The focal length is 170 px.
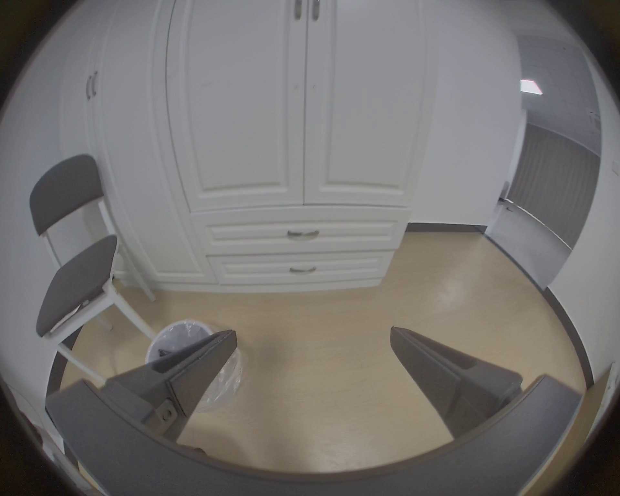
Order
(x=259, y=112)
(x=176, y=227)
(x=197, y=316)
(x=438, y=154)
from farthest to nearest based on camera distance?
(x=438, y=154)
(x=197, y=316)
(x=176, y=227)
(x=259, y=112)

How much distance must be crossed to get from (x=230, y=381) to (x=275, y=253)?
17.57 inches

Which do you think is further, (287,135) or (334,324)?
(334,324)

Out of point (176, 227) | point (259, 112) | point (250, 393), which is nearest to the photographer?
point (259, 112)

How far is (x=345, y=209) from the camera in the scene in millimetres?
539

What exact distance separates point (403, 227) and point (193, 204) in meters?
0.769

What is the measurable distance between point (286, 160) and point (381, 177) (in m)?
0.301

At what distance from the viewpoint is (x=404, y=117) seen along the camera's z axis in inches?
14.77

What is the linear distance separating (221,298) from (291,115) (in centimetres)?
81.0

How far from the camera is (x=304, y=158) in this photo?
44.7 cm

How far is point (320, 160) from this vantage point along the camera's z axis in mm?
453

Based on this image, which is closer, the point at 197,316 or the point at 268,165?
the point at 268,165

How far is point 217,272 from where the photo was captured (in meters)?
0.680

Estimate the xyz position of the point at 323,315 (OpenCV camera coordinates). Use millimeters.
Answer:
(61, 294, 701)

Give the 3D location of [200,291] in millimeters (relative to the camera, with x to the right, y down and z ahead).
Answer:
(-568, 223, 762)

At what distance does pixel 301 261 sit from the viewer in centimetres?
67.3

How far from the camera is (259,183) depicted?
479 millimetres

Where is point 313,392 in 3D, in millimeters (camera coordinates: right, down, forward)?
(12, 477, 451)

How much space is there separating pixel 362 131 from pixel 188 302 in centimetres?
102.4

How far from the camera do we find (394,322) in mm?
661

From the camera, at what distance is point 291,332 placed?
0.636m

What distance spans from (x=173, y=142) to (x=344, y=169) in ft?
1.741
